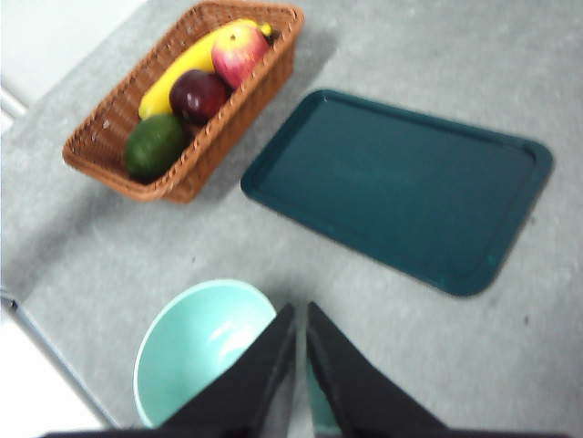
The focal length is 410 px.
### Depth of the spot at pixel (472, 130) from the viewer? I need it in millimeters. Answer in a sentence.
From the look of it, the spot at pixel (472, 130) is 388mm from the camera.

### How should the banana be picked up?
Gently, around its middle, without squeezing.

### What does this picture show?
A gray speckled surface holds a basket of fruit, an empty dark tray and a pale teal bowl, with dark gripper fingers at the bottom edge.

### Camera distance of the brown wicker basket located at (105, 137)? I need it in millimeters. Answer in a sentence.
The depth of the brown wicker basket located at (105, 137) is 515mm.

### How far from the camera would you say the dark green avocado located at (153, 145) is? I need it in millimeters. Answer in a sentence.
Relative to the camera, the dark green avocado located at (153, 145) sits at a depth of 445mm.

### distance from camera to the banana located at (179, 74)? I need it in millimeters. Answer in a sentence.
From the lens, the banana located at (179, 74) is about 508mm away.

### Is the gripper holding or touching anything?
It's hard to tell, because a teal object shows right by the dark fingers but any contact is not clear.

